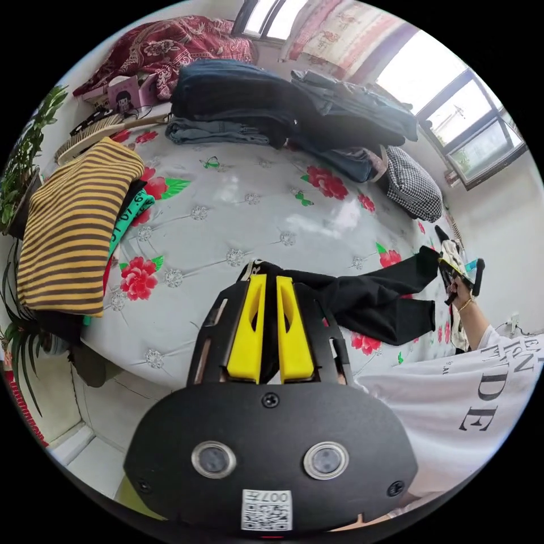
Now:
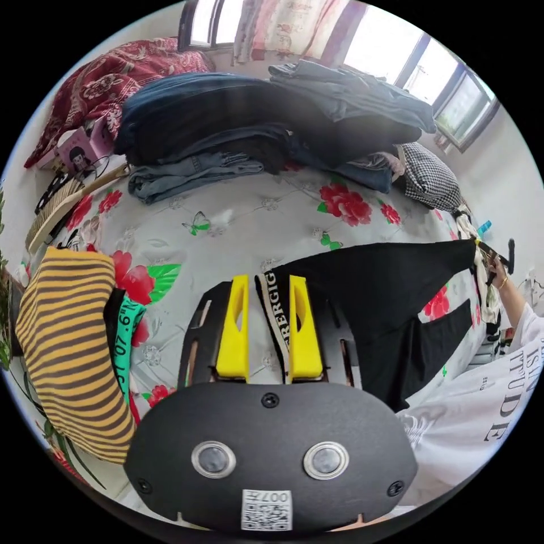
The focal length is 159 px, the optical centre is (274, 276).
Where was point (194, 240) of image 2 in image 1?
[205, 171]
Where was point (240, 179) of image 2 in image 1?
[249, 145]
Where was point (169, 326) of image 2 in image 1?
[167, 216]
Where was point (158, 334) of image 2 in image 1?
[157, 219]
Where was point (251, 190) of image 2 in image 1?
[255, 153]
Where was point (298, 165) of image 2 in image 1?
[296, 147]
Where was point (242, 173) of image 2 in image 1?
[252, 141]
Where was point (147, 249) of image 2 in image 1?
[169, 169]
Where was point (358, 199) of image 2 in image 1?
[338, 182]
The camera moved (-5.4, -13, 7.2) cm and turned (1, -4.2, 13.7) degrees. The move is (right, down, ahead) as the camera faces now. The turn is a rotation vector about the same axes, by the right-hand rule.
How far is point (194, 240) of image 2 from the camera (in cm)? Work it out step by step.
Match in image 1: (205, 171)
Lens distortion: too large to triangulate
Depth by eye ~ 23.4 cm
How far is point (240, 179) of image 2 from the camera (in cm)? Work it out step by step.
Match in image 1: (249, 145)
Lens distortion: too large to triangulate
Depth by eye ~ 29.0 cm
